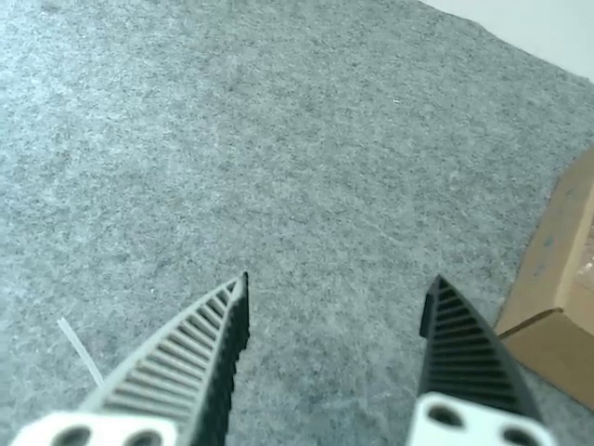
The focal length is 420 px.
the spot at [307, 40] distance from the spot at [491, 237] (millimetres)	175
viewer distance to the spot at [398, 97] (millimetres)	271
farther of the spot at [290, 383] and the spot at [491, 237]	spot at [491, 237]
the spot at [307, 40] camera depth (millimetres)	286
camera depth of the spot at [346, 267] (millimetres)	211
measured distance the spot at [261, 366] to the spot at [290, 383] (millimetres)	15
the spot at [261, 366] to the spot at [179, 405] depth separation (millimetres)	103
